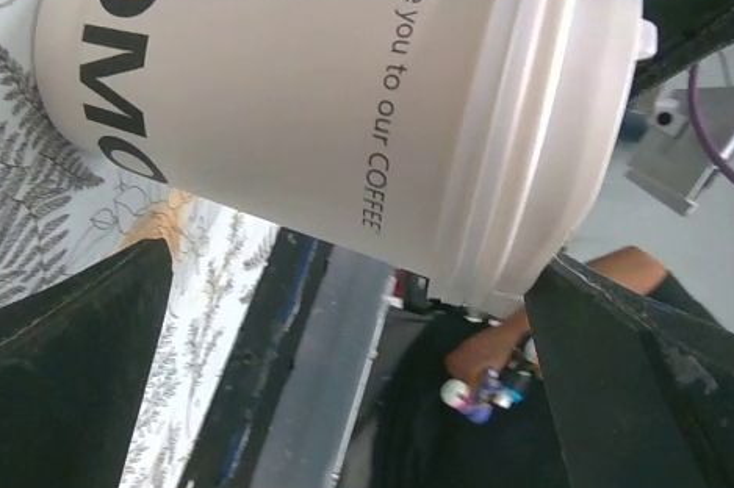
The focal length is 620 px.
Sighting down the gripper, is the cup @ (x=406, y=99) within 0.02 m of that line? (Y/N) N
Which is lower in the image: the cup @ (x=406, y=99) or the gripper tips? the gripper tips
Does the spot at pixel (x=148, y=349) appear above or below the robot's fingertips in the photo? below
